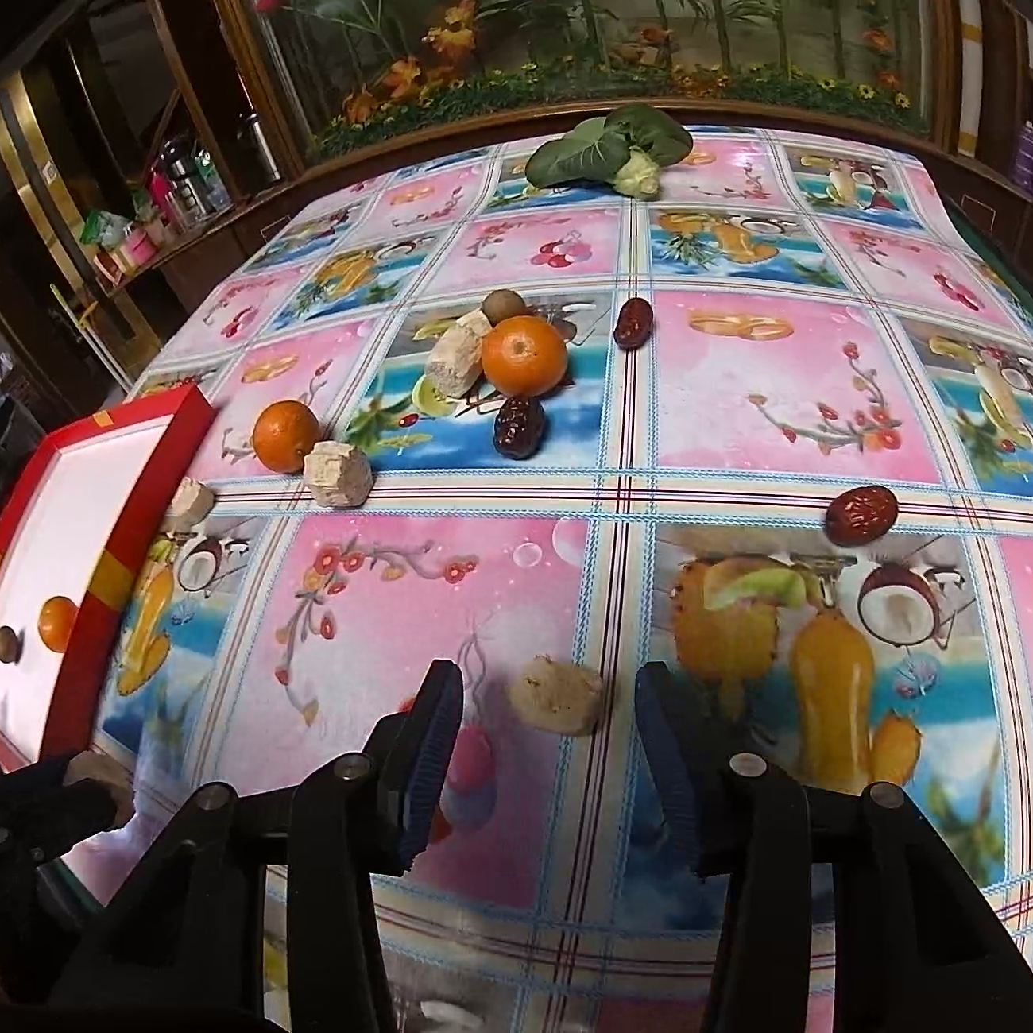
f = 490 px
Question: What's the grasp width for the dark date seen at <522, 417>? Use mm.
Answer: The width across the dark date seen at <522, 417> works out to 20 mm.

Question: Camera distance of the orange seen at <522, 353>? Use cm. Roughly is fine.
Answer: Seen from the camera, the orange seen at <522, 353> lies at a depth of 18 cm.

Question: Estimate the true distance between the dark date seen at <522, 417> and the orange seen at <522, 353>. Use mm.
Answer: The dark date seen at <522, 417> and the orange seen at <522, 353> are 28 mm apart.

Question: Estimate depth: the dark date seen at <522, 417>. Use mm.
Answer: The distance from the camera to the dark date seen at <522, 417> is 182 mm.

